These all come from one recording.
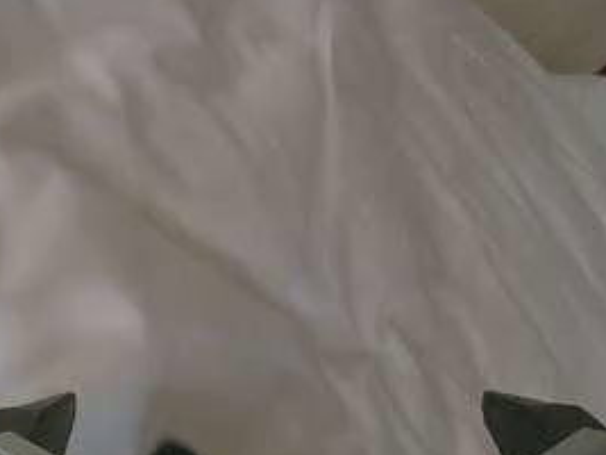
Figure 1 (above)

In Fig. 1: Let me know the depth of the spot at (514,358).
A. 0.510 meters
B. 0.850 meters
A
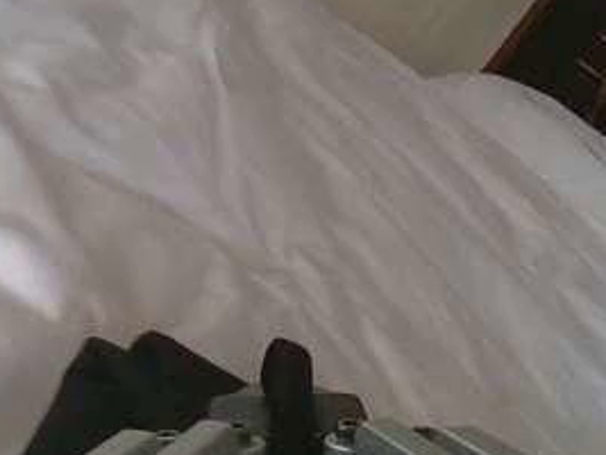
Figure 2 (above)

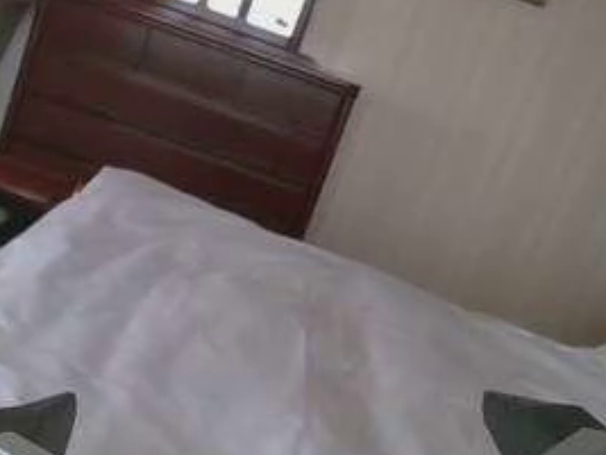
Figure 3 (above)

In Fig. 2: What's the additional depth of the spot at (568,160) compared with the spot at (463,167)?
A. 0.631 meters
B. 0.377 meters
B
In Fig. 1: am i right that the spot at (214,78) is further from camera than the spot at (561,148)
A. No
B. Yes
A
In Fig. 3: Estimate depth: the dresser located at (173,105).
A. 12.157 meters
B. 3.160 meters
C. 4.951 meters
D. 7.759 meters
B
